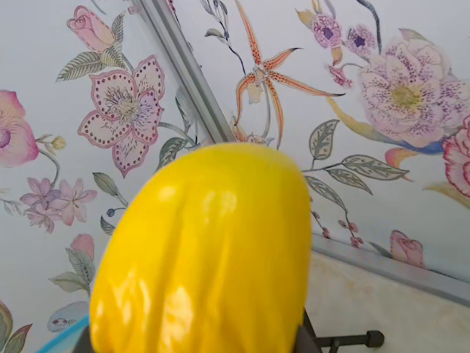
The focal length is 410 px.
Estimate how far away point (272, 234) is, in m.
0.081
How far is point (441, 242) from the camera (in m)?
0.475
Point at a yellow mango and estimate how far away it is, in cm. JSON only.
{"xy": [198, 294], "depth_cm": 7.5}
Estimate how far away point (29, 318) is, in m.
0.574
